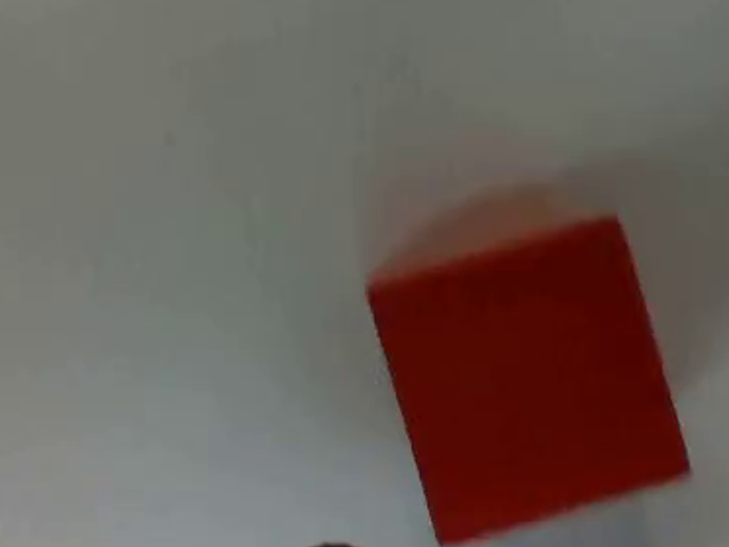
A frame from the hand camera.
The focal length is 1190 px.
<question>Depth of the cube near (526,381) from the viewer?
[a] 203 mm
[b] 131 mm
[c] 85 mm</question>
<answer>a</answer>
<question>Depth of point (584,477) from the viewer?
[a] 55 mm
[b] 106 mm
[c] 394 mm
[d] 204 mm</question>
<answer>d</answer>
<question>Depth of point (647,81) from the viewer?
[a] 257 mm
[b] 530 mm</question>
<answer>a</answer>
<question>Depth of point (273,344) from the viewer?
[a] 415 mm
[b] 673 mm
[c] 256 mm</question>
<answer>c</answer>
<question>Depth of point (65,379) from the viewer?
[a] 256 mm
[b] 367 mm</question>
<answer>a</answer>
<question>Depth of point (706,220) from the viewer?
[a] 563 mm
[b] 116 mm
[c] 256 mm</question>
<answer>c</answer>
